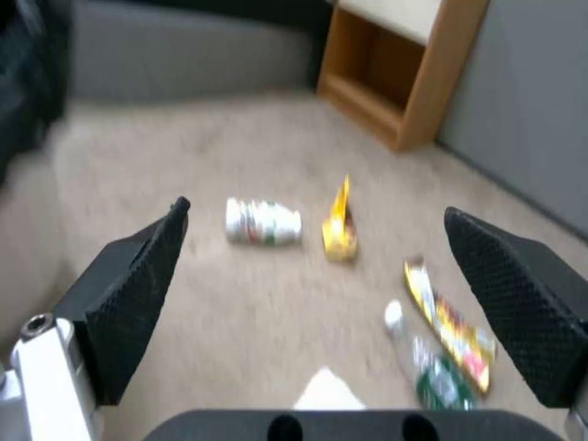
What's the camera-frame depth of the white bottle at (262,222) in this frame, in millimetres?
Depth: 510 mm.
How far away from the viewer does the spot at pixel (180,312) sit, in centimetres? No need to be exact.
It's about 39 cm away.
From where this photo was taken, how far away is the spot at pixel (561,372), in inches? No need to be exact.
That's 3 in.
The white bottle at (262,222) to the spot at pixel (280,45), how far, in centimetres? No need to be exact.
Somewhere around 70 cm.
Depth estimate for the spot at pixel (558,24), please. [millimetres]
Around 869 mm.
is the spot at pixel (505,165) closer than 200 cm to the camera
Yes.
